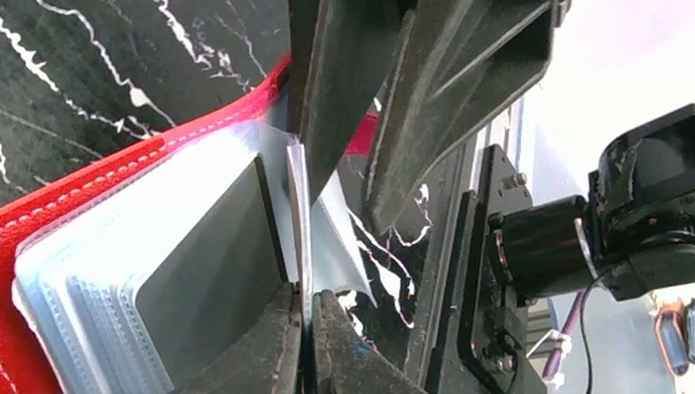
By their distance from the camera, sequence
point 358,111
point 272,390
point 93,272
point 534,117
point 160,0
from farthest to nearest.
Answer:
1. point 534,117
2. point 160,0
3. point 358,111
4. point 93,272
5. point 272,390

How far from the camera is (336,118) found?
6.86 inches

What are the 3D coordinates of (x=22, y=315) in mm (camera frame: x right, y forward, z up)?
(-68, 115, -25)

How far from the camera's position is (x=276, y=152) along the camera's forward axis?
155mm

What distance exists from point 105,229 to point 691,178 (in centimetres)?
30.8

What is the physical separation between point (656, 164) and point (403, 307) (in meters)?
0.170

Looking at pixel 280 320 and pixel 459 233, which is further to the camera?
pixel 459 233

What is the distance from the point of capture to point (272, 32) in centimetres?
28.0

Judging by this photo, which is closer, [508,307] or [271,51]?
[271,51]

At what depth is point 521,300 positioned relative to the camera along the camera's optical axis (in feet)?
1.293

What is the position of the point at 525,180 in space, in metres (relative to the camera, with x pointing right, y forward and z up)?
(0.141, 0.471, 0.013)

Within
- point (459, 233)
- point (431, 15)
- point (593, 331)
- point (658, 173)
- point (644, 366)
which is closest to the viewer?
point (431, 15)

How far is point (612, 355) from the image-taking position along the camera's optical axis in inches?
22.93

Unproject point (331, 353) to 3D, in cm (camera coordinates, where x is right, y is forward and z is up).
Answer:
(-0.3, 9.6, -2.6)

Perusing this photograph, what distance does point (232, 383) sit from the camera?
0.082 metres

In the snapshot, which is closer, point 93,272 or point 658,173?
point 93,272

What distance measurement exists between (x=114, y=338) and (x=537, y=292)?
1.070 feet

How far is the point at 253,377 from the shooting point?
3.36 inches

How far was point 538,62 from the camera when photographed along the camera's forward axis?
18.2cm

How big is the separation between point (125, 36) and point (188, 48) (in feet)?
0.095

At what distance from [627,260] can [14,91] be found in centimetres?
31.3

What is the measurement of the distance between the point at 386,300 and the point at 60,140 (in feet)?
0.563

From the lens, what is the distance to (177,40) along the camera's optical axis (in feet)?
0.739
